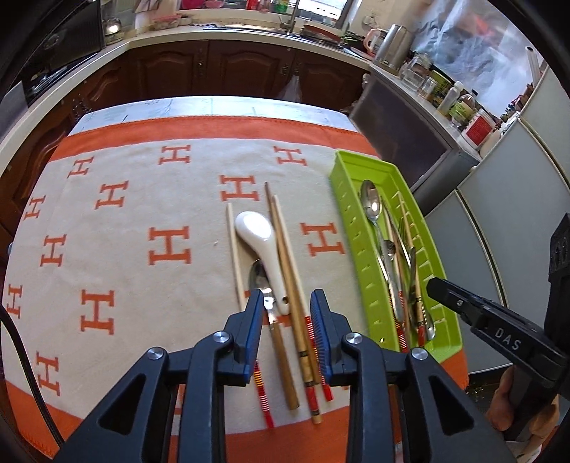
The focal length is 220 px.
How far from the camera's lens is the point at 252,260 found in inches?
8.99

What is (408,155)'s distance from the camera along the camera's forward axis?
26.52 inches

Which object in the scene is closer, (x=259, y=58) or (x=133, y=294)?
(x=133, y=294)

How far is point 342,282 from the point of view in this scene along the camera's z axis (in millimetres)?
242

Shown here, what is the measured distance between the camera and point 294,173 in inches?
12.29

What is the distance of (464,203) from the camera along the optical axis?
0.490m

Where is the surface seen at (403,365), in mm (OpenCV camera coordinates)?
(46, 47, 64)

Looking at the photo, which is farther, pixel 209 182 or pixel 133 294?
pixel 209 182

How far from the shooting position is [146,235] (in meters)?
0.210

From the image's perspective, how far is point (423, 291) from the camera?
25.8 centimetres

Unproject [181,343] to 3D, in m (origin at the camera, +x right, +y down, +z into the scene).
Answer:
(-0.094, 0.093, 0.170)

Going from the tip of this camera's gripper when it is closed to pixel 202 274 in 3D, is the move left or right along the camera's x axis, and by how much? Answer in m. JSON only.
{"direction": "left", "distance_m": 0.081}

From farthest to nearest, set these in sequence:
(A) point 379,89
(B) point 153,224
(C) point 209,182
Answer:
(A) point 379,89 > (C) point 209,182 > (B) point 153,224

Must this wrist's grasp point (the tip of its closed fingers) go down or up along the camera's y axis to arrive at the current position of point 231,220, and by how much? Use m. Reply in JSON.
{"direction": "up", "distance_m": 0.059}

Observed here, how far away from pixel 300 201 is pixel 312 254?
0.078m

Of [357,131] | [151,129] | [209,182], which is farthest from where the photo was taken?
[357,131]

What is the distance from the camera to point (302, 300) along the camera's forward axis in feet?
0.707

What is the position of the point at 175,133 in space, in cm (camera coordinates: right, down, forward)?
(-18.0, -18.0, 30.1)

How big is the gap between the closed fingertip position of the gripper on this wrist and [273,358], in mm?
92

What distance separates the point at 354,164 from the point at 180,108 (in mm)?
356

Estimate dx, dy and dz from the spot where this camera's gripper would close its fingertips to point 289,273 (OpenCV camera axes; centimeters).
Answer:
(0.6, -0.2, 9.2)

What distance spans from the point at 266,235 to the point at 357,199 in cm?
11.6

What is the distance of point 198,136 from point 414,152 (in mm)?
718

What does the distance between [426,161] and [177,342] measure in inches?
32.11

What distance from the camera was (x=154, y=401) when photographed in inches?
1.73

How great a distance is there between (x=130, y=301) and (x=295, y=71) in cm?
104.5

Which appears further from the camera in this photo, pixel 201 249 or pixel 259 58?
pixel 259 58
